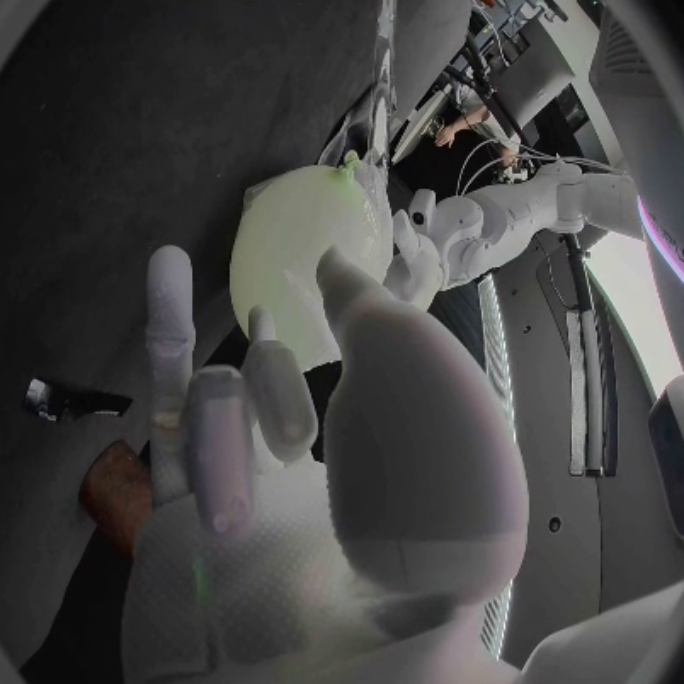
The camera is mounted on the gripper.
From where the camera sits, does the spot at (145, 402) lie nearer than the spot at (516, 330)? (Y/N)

Y.

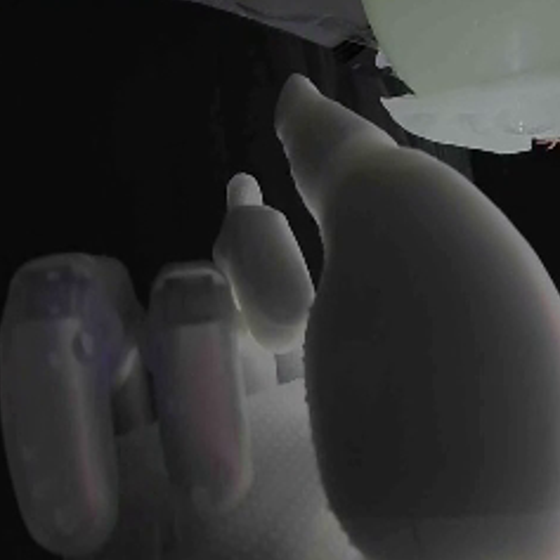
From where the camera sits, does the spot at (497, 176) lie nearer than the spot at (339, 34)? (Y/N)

N.

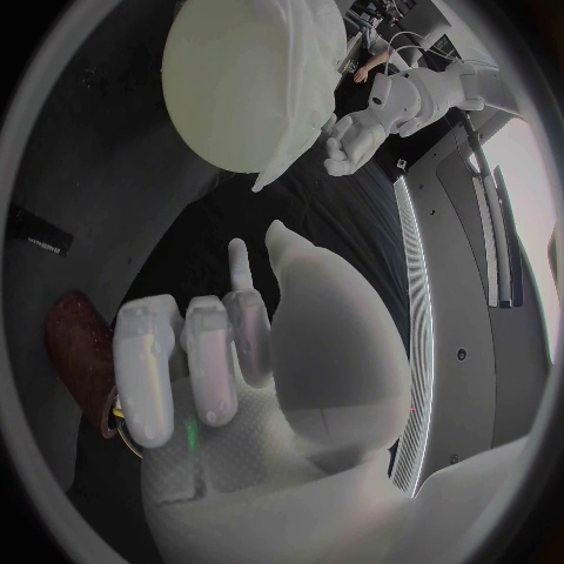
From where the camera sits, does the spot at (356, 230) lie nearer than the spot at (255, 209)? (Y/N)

N.

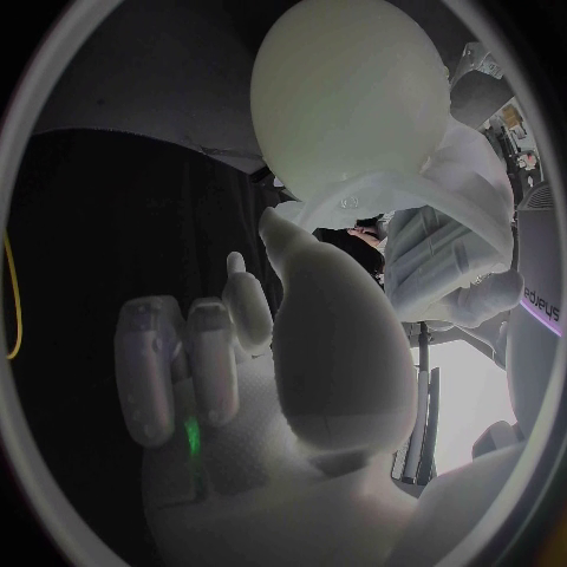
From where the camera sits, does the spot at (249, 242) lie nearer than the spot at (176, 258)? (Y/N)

N.

